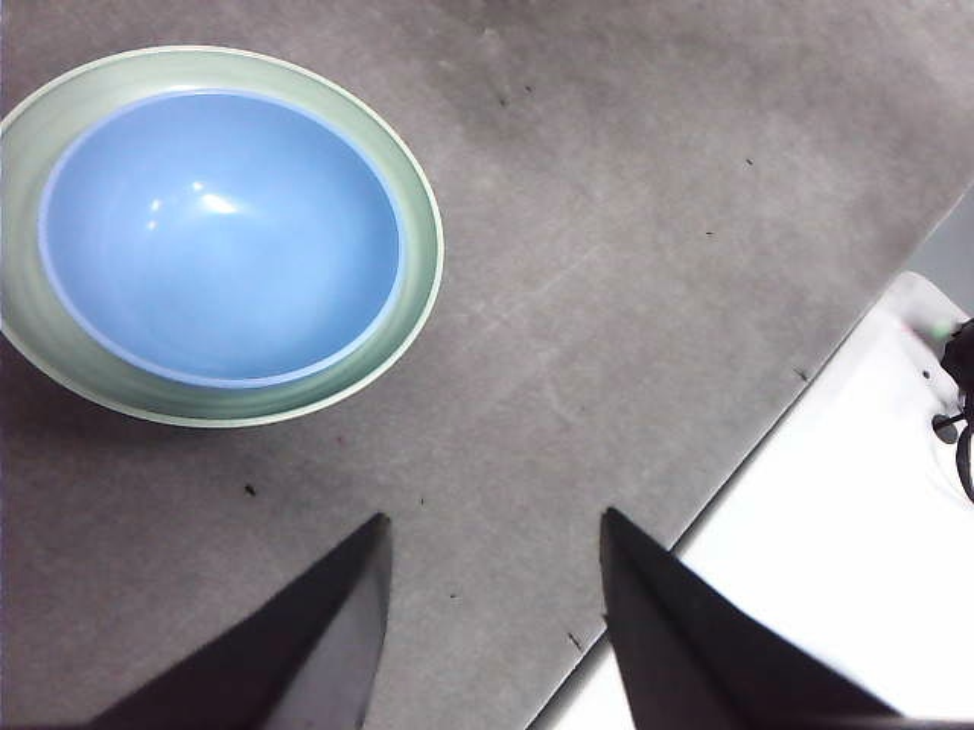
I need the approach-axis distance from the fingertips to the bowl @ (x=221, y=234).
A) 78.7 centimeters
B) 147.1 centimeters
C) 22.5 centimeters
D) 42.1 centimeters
C) 22.5 centimeters

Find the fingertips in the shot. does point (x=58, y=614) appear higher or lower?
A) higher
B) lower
B) lower

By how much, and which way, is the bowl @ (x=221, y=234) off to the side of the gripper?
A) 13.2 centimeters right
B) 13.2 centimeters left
B) 13.2 centimeters left

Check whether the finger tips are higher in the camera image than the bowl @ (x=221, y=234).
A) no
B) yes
A) no

